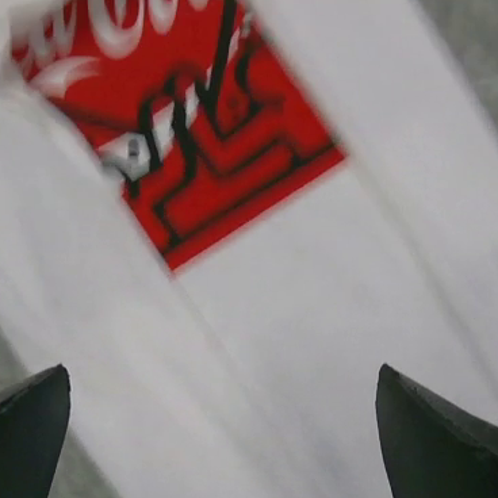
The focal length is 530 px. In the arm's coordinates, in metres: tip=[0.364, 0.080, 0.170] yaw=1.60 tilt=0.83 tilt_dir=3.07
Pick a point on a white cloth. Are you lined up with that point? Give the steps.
White cloth: pixel (223, 375)
Spot straight below the gripper: (204, 333)
Offset right in the image ~ 0.011 m
Offset up in the image ~ -0.024 m
Image right, in the arm's axes = (cos(yaw), sin(yaw)) = (cos(1.60), sin(1.60)) = (-0.029, 1.000)
Image up, in the arm's axes = (-sin(yaw), cos(yaw)) = (-1.000, -0.029)
Move = offset right * image right + offset up * image up = 0.011 * (-0.029, 1.000) + (-0.024) * (-1.000, -0.029) = (0.024, 0.012) m
Target = tip + move = (0.364, 0.080) + (0.024, 0.012) = (0.388, 0.092) m
Distance to move = sqrt(0.024**2 + 0.012**2) = 0.027 m
Lined up (within 0.02 m)? 0.027 >= 0.02, so no
